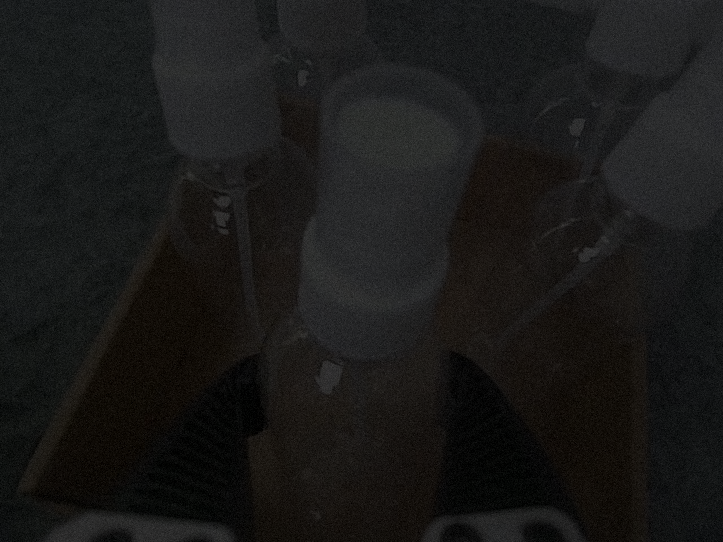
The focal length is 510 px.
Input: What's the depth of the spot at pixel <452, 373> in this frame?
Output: 12.0 centimetres.
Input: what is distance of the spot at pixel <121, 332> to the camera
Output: 17.4 centimetres.
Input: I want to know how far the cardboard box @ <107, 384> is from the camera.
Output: 17.1 centimetres.
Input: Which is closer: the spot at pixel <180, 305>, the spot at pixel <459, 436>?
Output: The spot at pixel <459, 436>.
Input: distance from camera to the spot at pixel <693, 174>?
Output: 10.2 centimetres.
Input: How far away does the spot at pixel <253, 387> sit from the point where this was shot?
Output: 11.7 centimetres.
